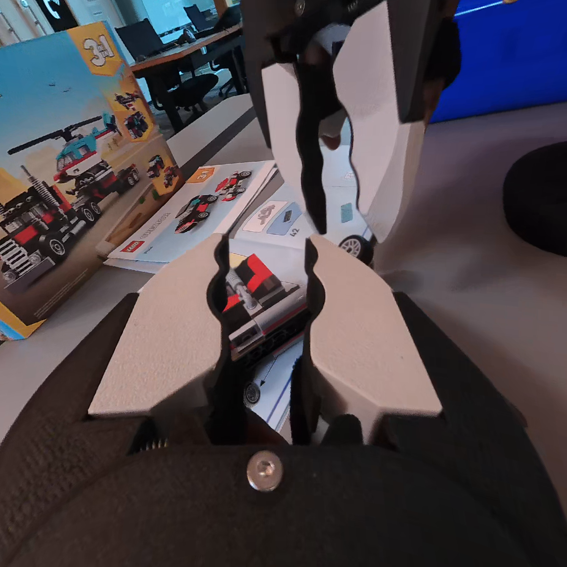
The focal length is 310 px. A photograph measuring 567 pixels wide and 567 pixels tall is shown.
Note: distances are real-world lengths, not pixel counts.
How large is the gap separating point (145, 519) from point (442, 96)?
0.416m

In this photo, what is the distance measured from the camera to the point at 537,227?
19.8cm

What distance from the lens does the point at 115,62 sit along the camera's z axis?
0.296 m

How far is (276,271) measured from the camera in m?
0.244

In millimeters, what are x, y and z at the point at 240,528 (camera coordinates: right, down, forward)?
(-6, 34, 46)

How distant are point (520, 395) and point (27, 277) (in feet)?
1.153

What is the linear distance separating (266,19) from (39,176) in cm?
24.0

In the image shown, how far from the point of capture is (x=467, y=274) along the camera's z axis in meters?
0.201

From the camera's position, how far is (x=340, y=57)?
0.388ft

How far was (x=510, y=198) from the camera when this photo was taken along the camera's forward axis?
222 millimetres

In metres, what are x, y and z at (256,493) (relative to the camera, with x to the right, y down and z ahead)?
(-0.004, 0.032, 0.050)

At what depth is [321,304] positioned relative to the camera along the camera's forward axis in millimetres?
95

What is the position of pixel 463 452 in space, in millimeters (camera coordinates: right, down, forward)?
(32, 30, 60)

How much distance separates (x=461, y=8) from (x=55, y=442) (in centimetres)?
60.9

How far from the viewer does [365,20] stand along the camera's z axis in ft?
0.347

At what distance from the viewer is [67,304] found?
0.937ft
